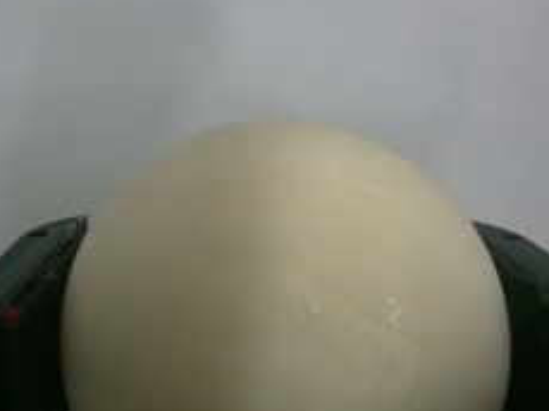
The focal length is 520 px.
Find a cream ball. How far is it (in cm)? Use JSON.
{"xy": [285, 319], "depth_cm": 6.6}
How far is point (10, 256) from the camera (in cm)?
8.4
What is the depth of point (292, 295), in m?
0.066
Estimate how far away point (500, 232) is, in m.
0.091
